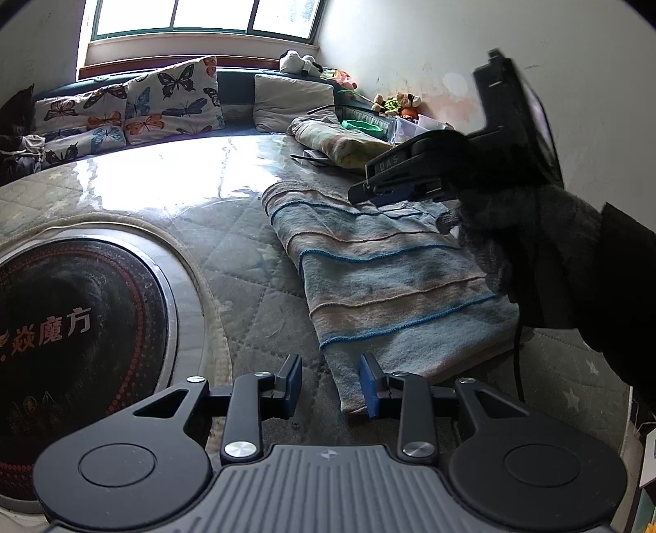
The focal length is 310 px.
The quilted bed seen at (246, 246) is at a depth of 243 millimeters.
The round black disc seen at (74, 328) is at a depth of 146 millimeters.
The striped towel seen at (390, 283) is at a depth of 215 millimeters.
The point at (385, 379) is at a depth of 109 millimeters.
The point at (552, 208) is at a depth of 142 millimeters.
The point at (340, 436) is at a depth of 146 millimeters.
